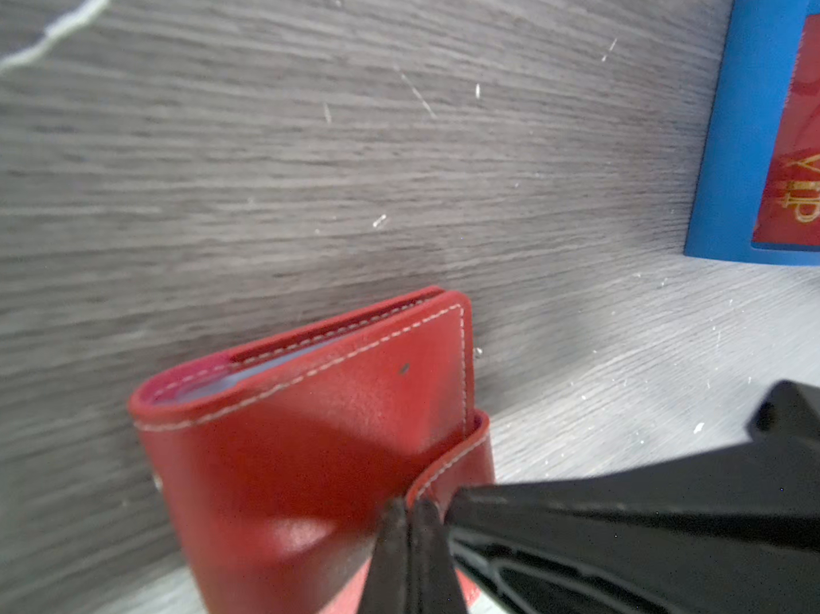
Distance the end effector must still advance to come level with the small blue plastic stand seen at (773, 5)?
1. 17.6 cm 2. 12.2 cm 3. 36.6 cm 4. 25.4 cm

2. 12.2 cm

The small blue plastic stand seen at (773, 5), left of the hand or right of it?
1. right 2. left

1. right

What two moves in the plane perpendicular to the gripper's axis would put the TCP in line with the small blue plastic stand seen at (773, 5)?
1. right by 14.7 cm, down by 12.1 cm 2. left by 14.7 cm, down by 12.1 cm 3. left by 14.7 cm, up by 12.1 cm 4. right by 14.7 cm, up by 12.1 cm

4. right by 14.7 cm, up by 12.1 cm

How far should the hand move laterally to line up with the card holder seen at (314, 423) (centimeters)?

left by 1.5 cm

